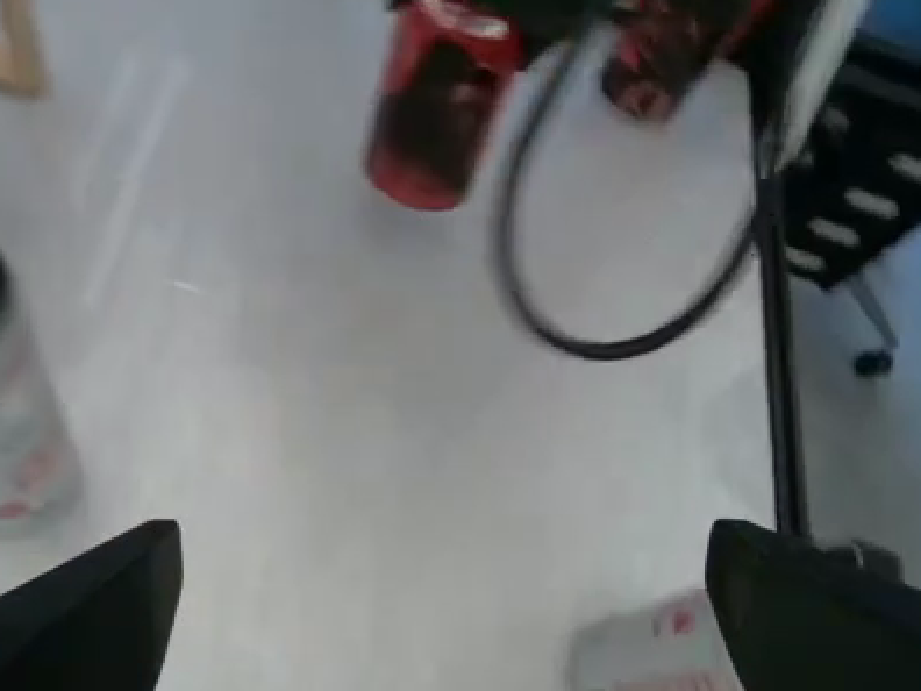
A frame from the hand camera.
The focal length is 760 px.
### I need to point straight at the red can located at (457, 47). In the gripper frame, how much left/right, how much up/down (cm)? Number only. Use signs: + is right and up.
2.8, 9.7

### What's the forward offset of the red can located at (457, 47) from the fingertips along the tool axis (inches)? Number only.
10.5

